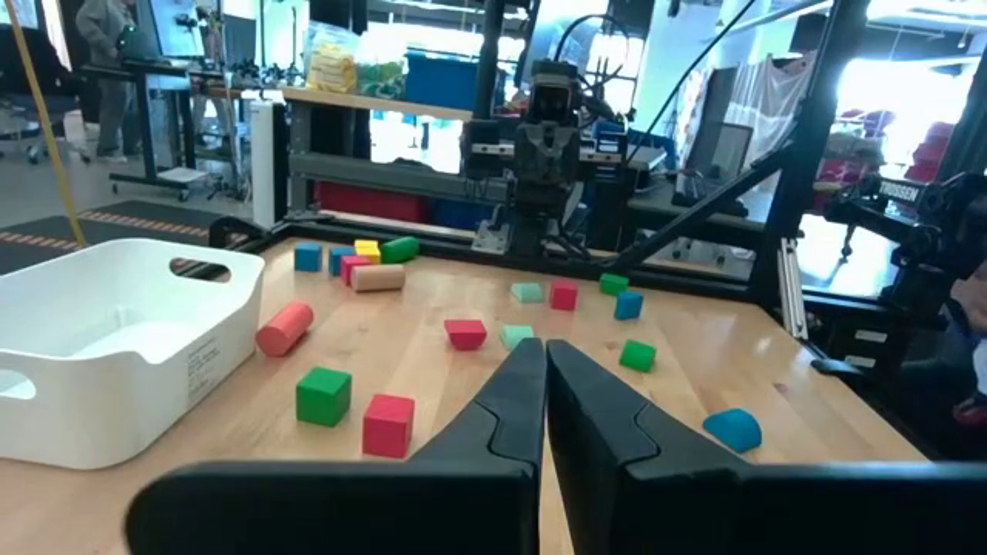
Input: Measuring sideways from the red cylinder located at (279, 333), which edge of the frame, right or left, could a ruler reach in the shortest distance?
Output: left
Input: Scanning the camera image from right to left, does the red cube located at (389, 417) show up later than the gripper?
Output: yes
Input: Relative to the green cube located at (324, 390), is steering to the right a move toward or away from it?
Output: away from
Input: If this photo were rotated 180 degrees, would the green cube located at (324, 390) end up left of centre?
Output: no
